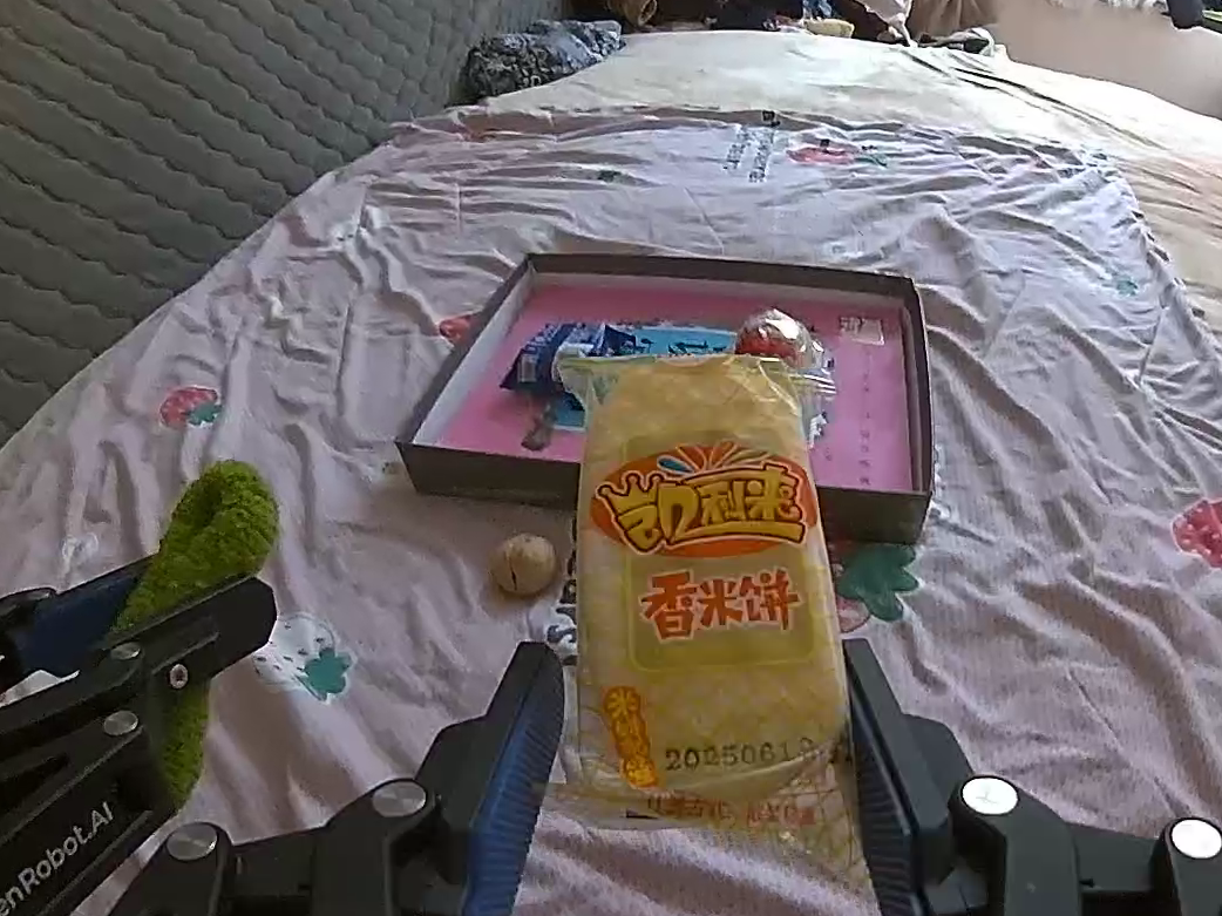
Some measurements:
Estimate the yellow rice-cracker bag's real width, not how big it looks in the image. I need it in centimetres. Answer: 3.9 centimetres wide.
Say the depth of the tray. I need it in centimetres. Answer: Depth: 36.5 centimetres.
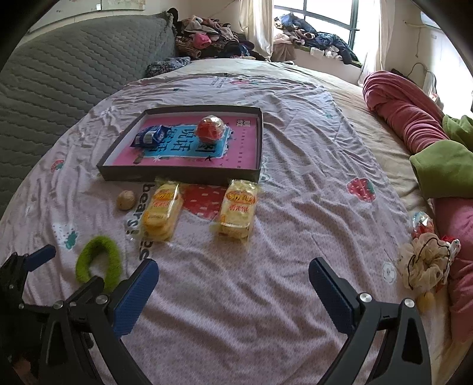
Estimate the yellow snack packs's real width, not how big it looks in the image. I need it in centimetres. Answer: 4.1 centimetres wide.
Say the depth of the yellow snack packs. I need it in centimetres. Answer: Depth: 20.9 centimetres.
